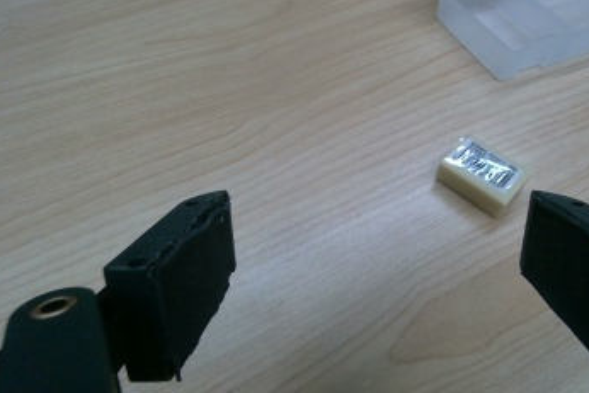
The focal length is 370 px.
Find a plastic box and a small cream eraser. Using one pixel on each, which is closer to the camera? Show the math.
Plastic box: pixel (526, 26), depth ≈ 22.3 cm
Small cream eraser: pixel (475, 170), depth ≈ 15.5 cm
Comparison: 15.5 < 22.3
Closer to the camera: small cream eraser
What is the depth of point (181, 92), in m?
0.204
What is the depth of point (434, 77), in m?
0.207
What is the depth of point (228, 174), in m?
0.174
